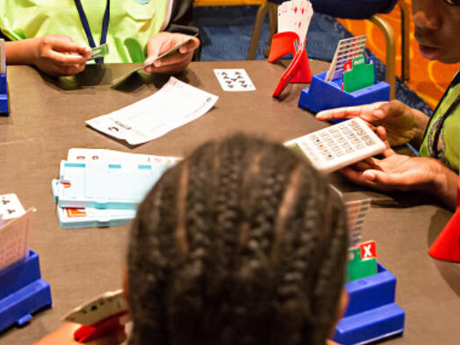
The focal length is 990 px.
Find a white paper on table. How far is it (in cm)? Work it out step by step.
Position in the image: (156, 113)
Edge pixels: (92, 128), (215, 94)
Apparent size = sqrt((215 - 92)^2 + (128 - 94)^2) = 128 px
True size: about 19.5 cm
Distance = focal length * true size / apparent size = 990 * 19.5 / 128 = 150.8 cm
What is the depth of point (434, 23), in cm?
137.4
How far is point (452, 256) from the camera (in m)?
1.205
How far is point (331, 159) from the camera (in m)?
1.341
